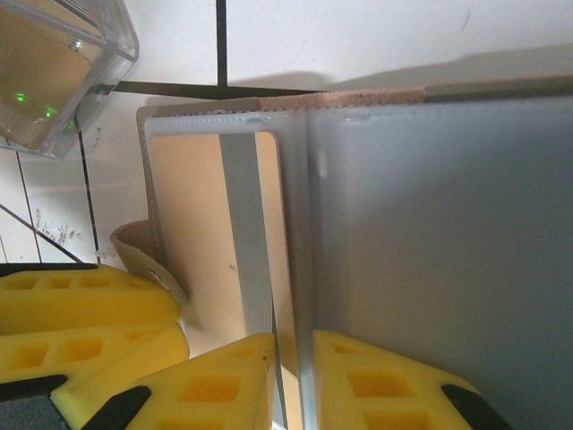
- How far does pixel column 210, row 121 lie from the point of view of this shot? (in inches) Roughly is fine. Digits only.
= 4
- Report the depth value at pixel column 258, row 131. (in inches) Roughly is fine. Digits only.
= 3
- How far is pixel column 68, row 287 from where the picture was taken? (in inches) Roughly is fine. Digits only.
= 5
- Please tell me whether pixel column 125, row 195 or pixel column 243, row 217 is farther from the camera.
= pixel column 125, row 195
- Estimate the camera's range to pixel column 151, row 218. (in inches) Roughly is fine. Digits only.
= 5
- Give me the range from the camera to pixel column 188, row 134. (in inches) Roughly is fine. Digits only.
= 4
- How far is pixel column 151, row 218 from pixel column 125, row 195? (in inches) Roughly is fine. Digits only.
= 1
- What's the straight distance from pixel column 68, row 287 over to pixel column 188, row 134? (in inches) Roughly is fine. Digits only.
= 3
